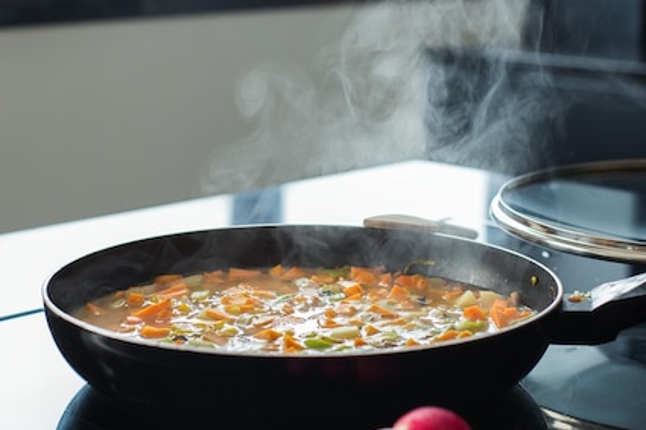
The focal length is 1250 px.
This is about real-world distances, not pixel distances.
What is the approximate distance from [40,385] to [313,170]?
2621mm

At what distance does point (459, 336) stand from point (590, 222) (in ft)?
1.39

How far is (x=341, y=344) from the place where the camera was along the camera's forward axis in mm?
1039

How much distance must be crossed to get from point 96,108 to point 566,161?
4.29 feet

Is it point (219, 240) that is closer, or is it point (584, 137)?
point (219, 240)

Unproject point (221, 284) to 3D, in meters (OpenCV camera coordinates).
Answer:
(-0.10, 0.07, 1.25)

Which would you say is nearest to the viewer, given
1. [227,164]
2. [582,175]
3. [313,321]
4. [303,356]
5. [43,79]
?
[303,356]

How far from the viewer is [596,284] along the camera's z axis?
1357 millimetres

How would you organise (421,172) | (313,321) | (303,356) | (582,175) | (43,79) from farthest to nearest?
(43,79), (421,172), (582,175), (313,321), (303,356)

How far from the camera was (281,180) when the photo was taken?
11.9 ft

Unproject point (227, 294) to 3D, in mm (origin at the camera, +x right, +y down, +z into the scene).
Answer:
(-92, 76, 1207)

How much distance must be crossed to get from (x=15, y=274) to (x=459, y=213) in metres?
0.61

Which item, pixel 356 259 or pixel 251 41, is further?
pixel 251 41

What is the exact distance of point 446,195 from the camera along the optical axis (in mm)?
1843

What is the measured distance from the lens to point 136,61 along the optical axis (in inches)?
125

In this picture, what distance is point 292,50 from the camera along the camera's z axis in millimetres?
3582

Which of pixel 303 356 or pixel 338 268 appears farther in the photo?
pixel 338 268

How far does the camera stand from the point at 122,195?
3239mm

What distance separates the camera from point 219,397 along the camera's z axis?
2.88 feet

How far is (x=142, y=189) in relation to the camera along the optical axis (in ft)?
10.8

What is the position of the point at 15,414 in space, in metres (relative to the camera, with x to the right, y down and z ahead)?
(-0.25, 0.16, 1.00)

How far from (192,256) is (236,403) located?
16.3 inches

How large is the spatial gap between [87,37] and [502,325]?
2.19 metres
